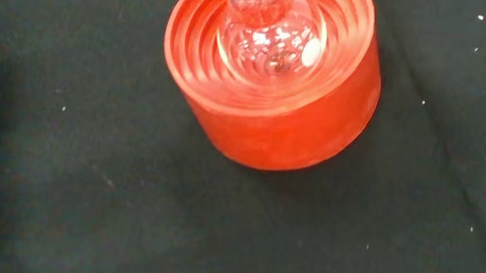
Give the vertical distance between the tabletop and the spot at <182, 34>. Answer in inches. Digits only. 1.7
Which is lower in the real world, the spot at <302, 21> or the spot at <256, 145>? spot at <256, 145>
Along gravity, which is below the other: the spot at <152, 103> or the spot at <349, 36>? spot at <152, 103>
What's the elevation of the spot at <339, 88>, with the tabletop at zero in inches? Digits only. 1.9
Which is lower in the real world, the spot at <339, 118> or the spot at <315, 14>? spot at <339, 118>
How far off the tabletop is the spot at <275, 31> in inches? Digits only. 2.2
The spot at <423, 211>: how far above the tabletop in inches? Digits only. 0.0
